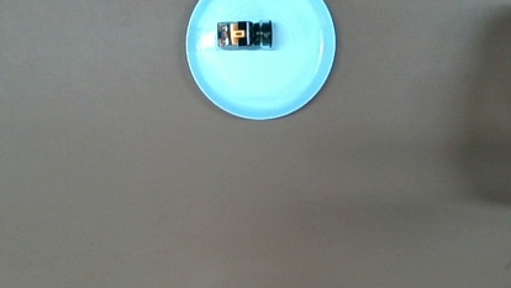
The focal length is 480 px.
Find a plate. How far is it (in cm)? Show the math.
Position in the image: (258, 84)
Edges: (186, 43), (335, 43)
Size in pixels = 335 − 186 = 149 px
True size ≈ 18.4 cm
Depth = focal length × true size / size in pixels = 480 × 18.4 / 149 = 59.3 cm
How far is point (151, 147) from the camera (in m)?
0.64
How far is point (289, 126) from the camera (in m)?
0.63
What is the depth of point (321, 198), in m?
0.64
